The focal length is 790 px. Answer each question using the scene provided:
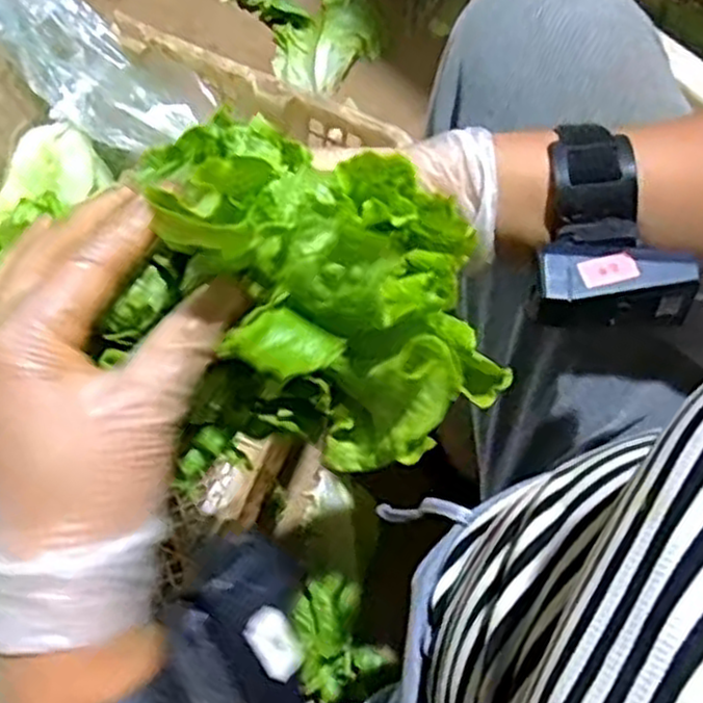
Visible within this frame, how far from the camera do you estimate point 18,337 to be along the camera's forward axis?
0.769 feet

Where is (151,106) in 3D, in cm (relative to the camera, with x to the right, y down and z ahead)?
(-14.5, -17.7, 55.7)

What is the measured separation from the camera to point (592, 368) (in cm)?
44.7

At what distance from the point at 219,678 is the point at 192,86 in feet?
1.40

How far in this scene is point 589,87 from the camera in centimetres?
41.5

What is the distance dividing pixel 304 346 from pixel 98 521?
0.275 ft

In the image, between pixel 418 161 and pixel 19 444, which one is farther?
pixel 418 161

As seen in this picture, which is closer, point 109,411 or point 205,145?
point 109,411

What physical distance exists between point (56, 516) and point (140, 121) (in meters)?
0.40

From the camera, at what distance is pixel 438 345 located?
0.26 metres

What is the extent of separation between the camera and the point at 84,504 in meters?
0.23

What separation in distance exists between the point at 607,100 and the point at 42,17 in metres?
0.39

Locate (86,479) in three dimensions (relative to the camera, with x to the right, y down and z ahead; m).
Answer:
(-0.079, 0.038, 0.233)

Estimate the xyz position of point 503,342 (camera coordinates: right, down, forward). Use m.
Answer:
(0.087, -0.005, 0.459)

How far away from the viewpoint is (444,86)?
1.445 feet

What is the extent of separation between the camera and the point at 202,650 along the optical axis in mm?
258

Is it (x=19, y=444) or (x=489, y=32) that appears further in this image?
(x=489, y=32)

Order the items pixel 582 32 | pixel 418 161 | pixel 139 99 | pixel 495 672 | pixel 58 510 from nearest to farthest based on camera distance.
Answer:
pixel 58 510 → pixel 495 672 → pixel 418 161 → pixel 582 32 → pixel 139 99

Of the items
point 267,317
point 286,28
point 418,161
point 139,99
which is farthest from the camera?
point 286,28

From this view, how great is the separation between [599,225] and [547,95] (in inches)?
3.90

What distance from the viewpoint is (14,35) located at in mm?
524

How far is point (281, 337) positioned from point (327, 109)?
36.3 cm

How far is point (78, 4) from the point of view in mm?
571
